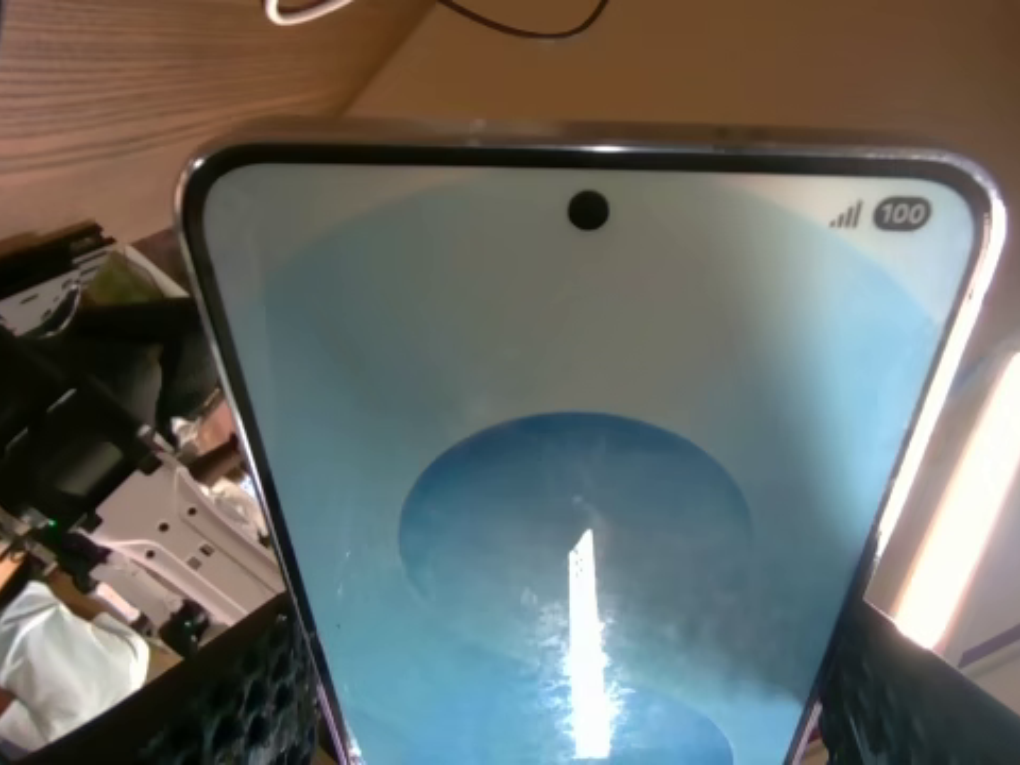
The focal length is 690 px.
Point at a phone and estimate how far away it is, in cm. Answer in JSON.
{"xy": [593, 347], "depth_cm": 6.5}
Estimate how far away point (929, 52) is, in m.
0.74
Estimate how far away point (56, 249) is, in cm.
49.1
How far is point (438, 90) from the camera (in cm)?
81.0
